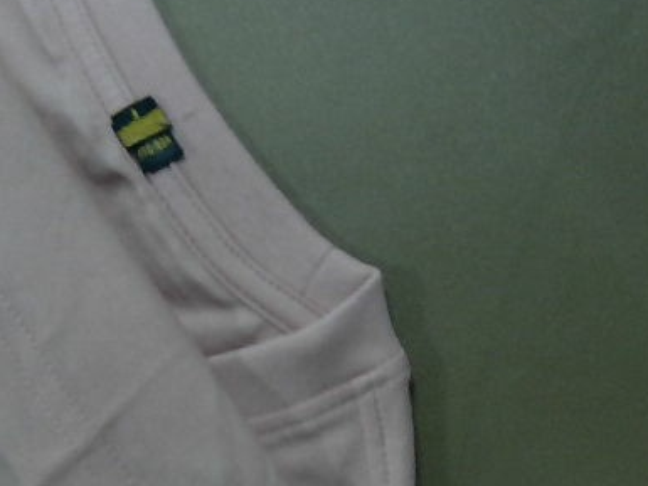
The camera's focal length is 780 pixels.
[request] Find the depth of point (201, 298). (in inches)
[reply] around 7.5 inches
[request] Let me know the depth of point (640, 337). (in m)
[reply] around 0.175 meters
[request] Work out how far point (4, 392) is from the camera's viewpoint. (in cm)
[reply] around 18.5 centimeters
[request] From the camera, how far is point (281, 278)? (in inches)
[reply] around 7.3 inches
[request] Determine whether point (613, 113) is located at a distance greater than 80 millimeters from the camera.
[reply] yep
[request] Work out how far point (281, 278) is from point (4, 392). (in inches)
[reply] around 2.8 inches
